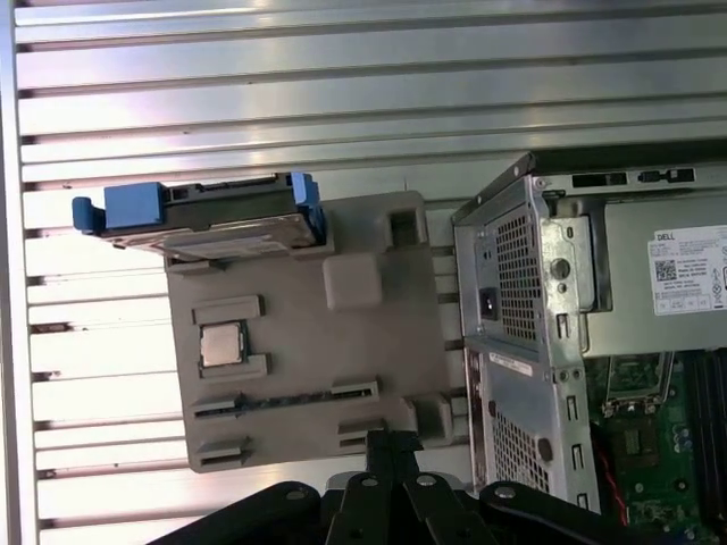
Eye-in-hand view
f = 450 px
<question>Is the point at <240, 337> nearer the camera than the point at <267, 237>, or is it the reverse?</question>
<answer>the point at <267, 237></answer>
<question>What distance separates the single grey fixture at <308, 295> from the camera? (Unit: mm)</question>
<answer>about 368 millimetres</answer>
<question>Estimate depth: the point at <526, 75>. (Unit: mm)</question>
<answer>about 388 millimetres</answer>
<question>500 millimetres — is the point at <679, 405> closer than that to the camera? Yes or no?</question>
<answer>yes</answer>
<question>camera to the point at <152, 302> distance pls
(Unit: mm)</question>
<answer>about 373 millimetres</answer>
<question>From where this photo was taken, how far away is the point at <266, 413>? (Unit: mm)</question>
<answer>about 363 millimetres</answer>
